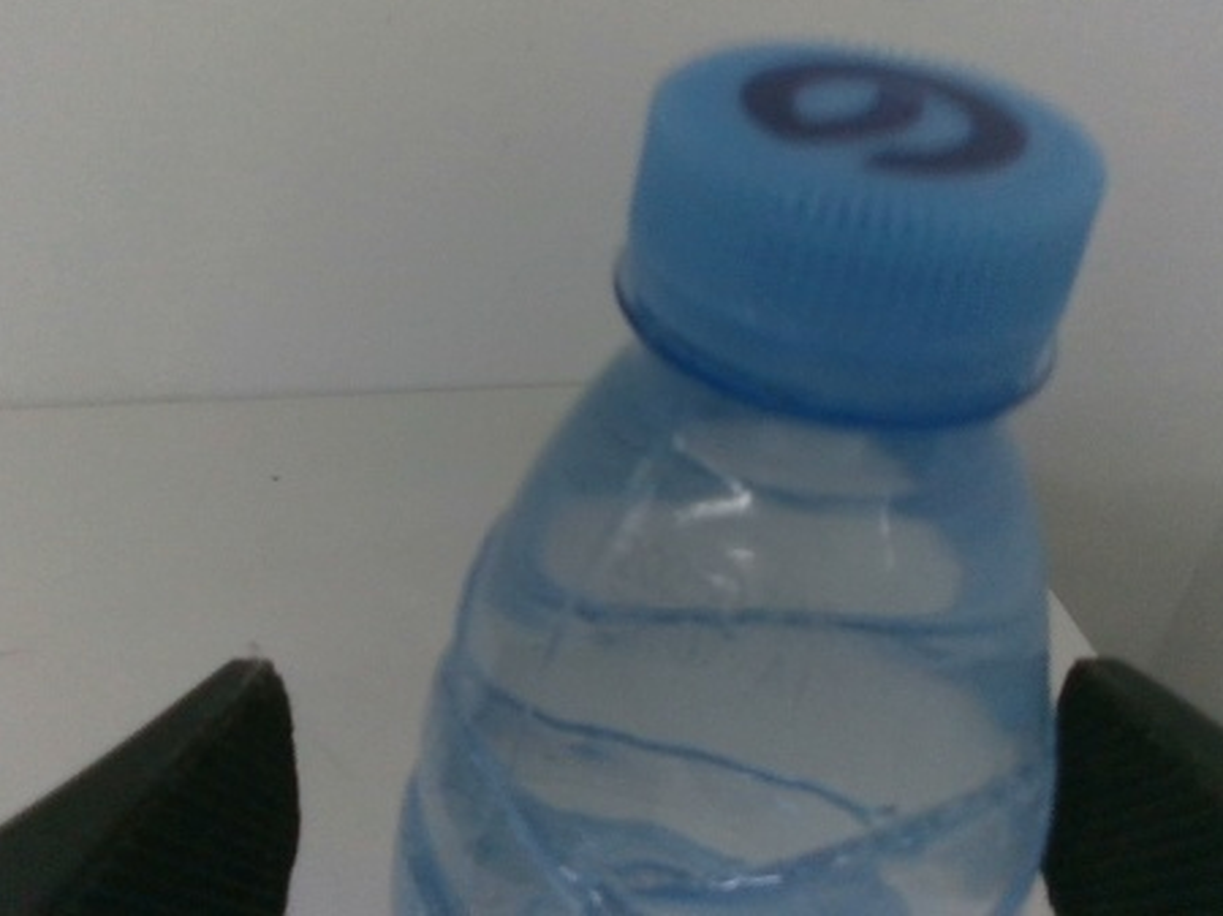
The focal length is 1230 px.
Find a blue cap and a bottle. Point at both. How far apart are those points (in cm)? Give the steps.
Blue cap: at (865, 194), depth ≈ 33.3 cm
Bottle: at (871, 303), depth ≈ 35.6 cm
Gap across the image ≈ 2.8 cm
Depth gap = 35.6 − 33.3 = 2.3 cm
Straight-line distance = √(gap across the image² + depth gap²) = √(2.8² + 2.3²) = 3.6 cm
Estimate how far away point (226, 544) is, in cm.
28.1
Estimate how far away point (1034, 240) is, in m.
0.353
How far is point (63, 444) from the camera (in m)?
0.301
